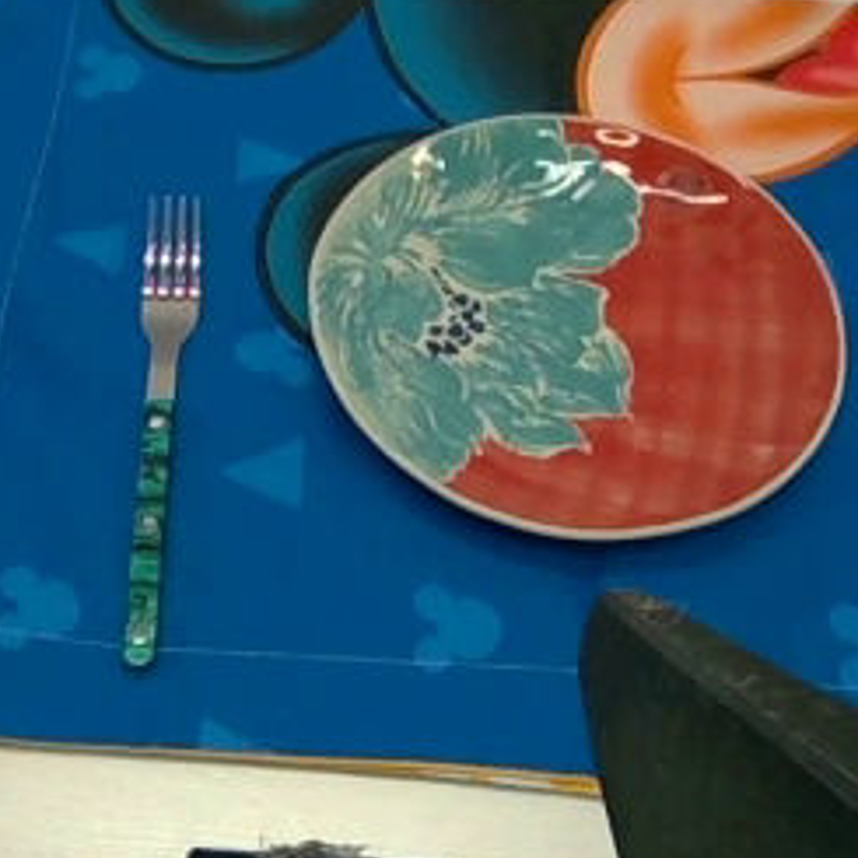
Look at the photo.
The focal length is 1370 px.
### need distance the fork at x=176, y=218 to the plate at x=572, y=320
I need it in cm.
18.0

### Does a 40 centimetres opening suffice to grasp the plate at x=572, y=320 across its width?
yes

### Guess how far the plate at x=572, y=320 is from the lens. I need it in cm.
57.5

### How far away from the viewer does the fork sit? I need it in cm.
61.8

